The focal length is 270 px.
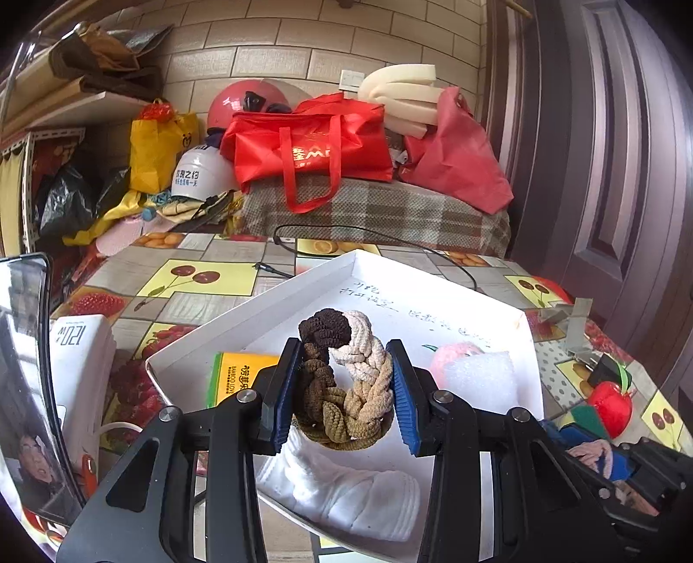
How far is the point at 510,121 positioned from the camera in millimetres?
617

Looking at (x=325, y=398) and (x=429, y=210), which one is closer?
(x=325, y=398)

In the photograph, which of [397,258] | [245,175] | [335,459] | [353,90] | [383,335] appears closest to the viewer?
[335,459]

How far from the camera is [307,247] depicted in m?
0.47

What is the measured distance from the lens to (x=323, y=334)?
10.5cm

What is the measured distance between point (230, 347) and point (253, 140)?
49.2 centimetres

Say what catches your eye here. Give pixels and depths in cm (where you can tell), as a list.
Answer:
- yellow tissue pack [236,377]: 15.3 cm
- white cloth [347,490]: 9.7 cm
- phone [26,381]
- white box [433,303]: 32.5 cm

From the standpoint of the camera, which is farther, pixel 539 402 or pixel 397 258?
pixel 397 258

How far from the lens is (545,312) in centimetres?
34.4

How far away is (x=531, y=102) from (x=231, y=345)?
38.19 inches

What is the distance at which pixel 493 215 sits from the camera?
60.9 cm

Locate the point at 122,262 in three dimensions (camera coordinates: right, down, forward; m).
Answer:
(-0.350, -0.034, 0.315)

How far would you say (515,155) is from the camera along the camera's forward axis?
0.65m

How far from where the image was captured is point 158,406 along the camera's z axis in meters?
0.15

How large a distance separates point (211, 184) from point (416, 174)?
548 mm

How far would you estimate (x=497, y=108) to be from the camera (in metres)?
0.65

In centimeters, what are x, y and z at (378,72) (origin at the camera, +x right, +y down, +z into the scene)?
(9.4, -55.4, 53.7)

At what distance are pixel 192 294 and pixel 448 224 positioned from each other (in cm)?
58.9
